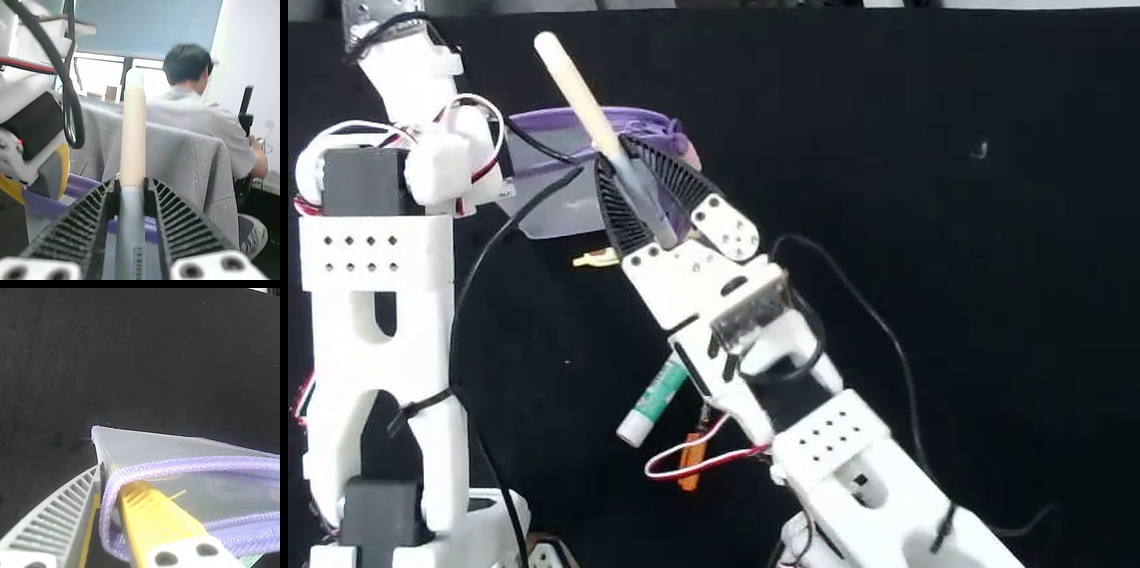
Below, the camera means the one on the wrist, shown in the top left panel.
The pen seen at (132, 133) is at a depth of 5.7 in.
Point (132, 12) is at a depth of 93.9 in.
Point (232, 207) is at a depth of 21.4 in.
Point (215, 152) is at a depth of 21.0 in.
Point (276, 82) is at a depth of 64.5 in.
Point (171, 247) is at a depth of 3.4 in.
